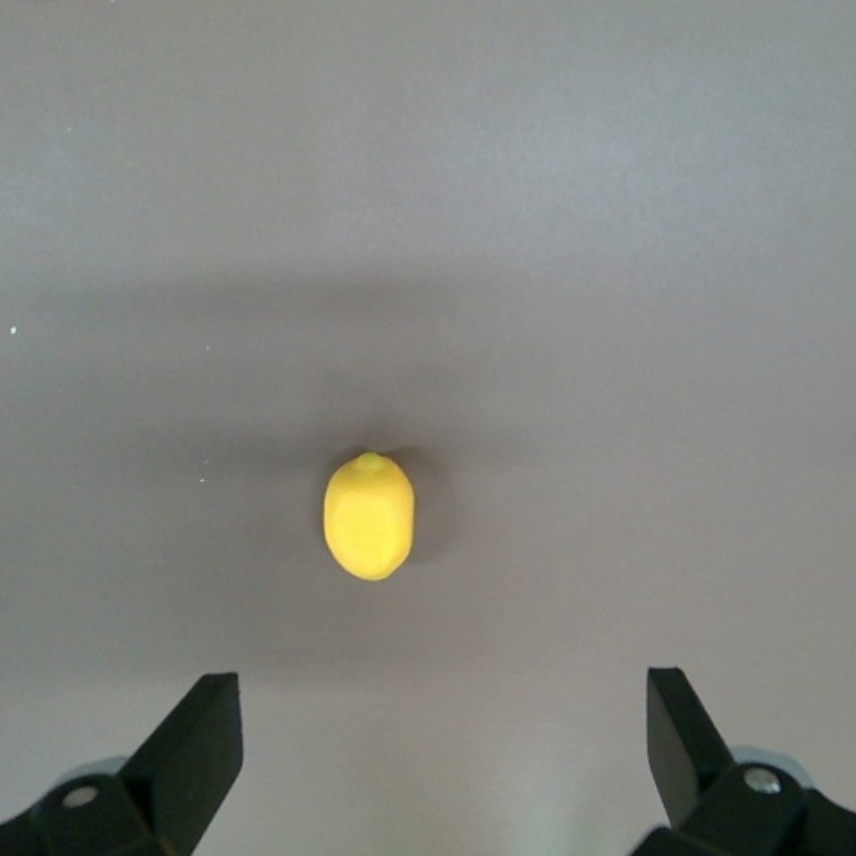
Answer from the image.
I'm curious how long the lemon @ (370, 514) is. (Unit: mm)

approximately 87 millimeters

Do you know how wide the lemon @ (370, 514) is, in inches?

approximately 2.4 inches

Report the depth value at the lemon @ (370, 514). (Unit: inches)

approximately 17.7 inches

